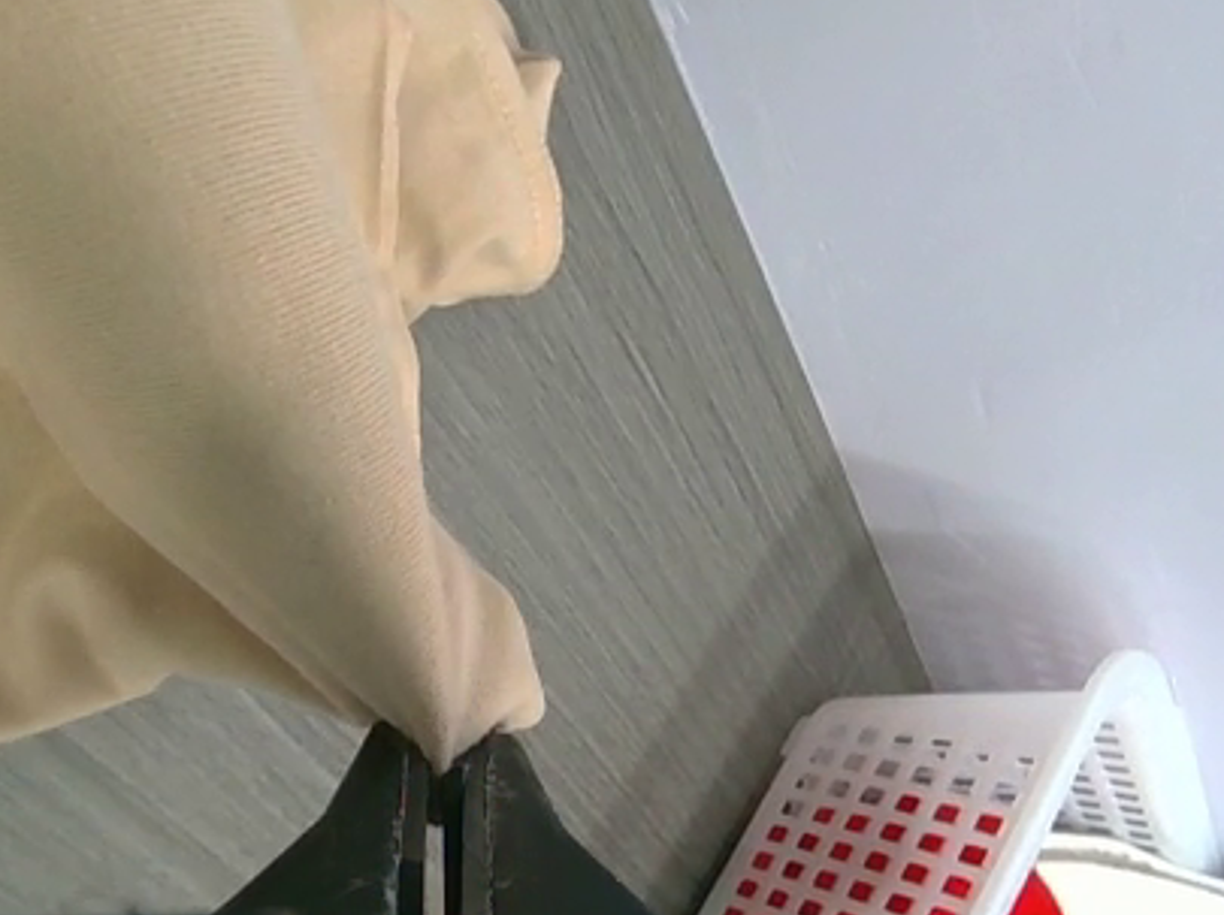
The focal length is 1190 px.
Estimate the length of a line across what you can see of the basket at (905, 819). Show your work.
Physical span: about 16.2 cm
Edge pixels: (735, 851), (1194, 775)
Span in pixels = sqrt((1194 - 735)^2 + (851 - 775)^2) = 465 px
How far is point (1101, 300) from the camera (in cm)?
29.2
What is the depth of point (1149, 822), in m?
0.421
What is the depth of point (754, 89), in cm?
30.6
